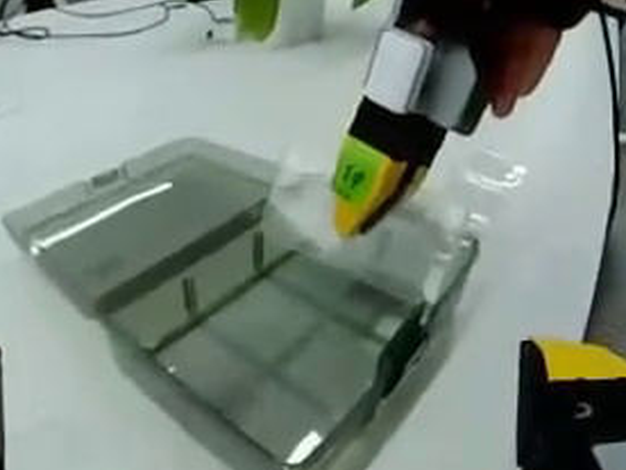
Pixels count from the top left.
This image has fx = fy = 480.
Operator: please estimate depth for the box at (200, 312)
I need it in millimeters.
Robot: Somewhere near 256 mm.
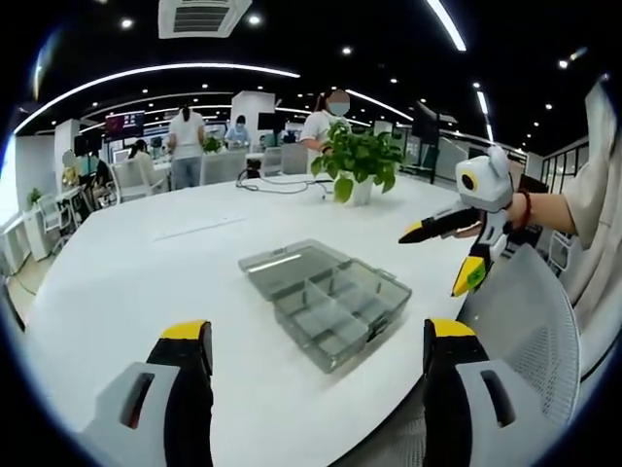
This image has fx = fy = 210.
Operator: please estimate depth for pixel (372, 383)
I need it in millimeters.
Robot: Somewhere near 179 mm.
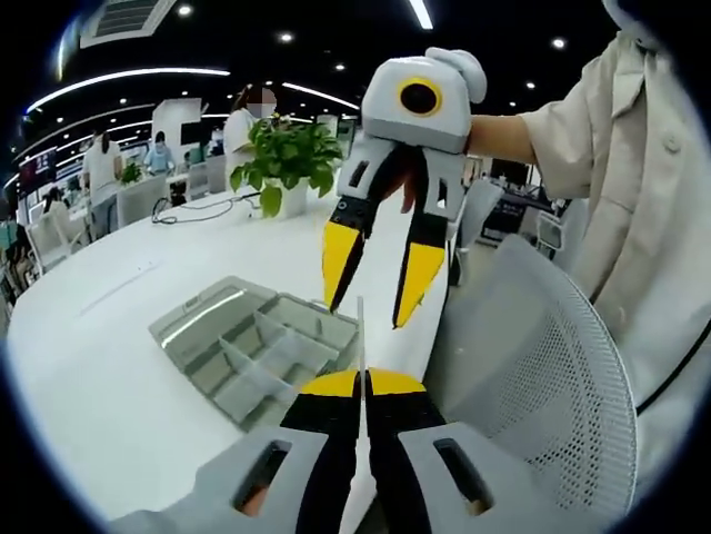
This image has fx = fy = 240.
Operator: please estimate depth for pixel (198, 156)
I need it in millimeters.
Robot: Somewhere near 2749 mm.
